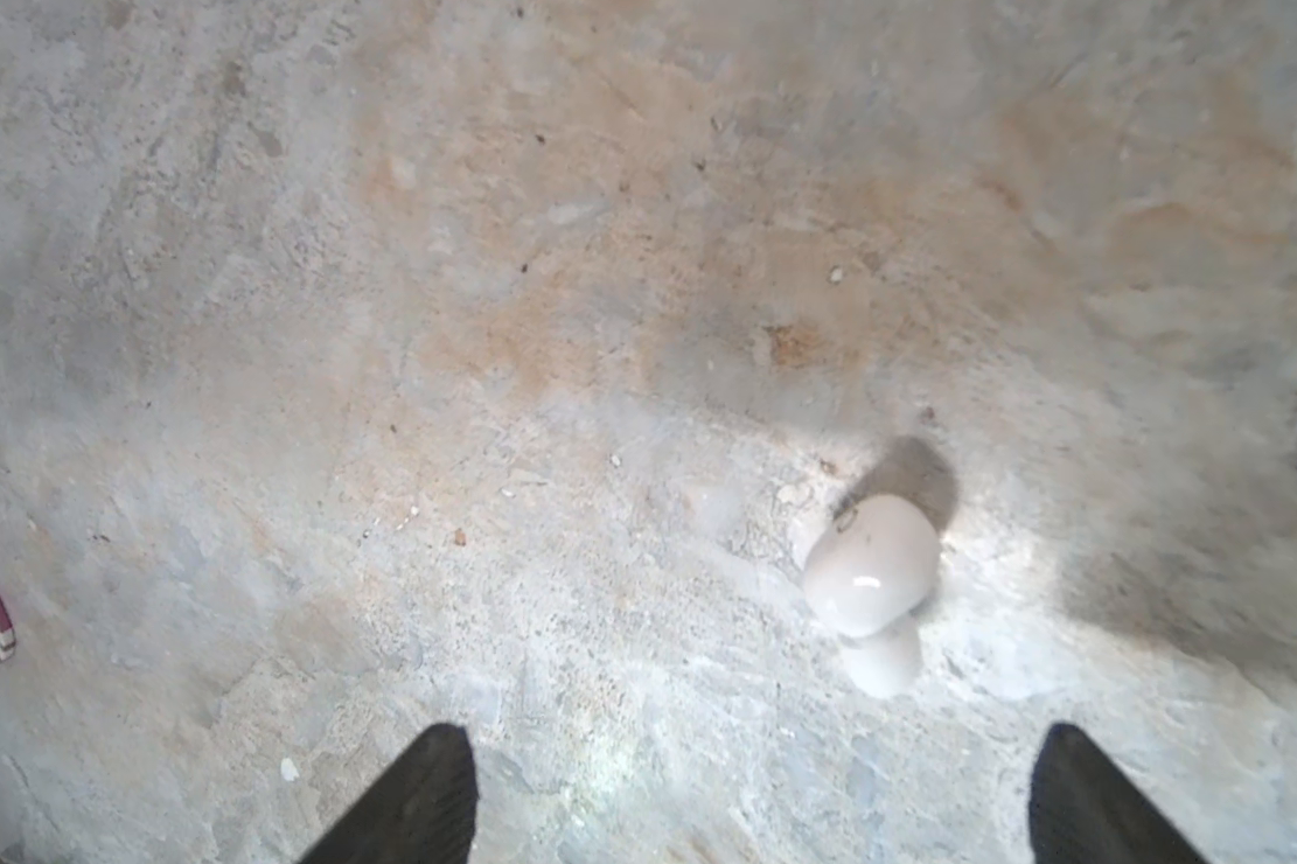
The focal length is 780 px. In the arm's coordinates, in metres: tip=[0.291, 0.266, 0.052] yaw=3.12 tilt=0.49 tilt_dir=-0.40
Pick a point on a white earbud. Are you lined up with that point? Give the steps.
White earbud: pixel (869, 575)
Spot straight below the gripper: (816, 620)
Error right in the image ≈ 0.008 m
Error up in the image ≈ 0.009 m
Image right, in the arm's axes = (cos(yaw), sin(yaw)) = (cos(3.12), sin(3.12)) = (-1.000, 0.022)
Image up, in the arm's axes = (-sin(yaw), cos(yaw)) = (-0.022, -1.000)
Move = error right * image right + error up * image up = 0.008 * (-1.000, 0.022) + 0.009 * (-0.022, -1.000) = (-0.008, -0.009) m
Goal = tip + move = (0.291, 0.266) + (-0.008, -0.009) = (0.283, 0.257) m
Length of the move = sqrt((-0.008)^2 + (-0.009)^2) = 0.012 m
Lined up (within 0.02 m)? 0.012 < 0.02, so yes
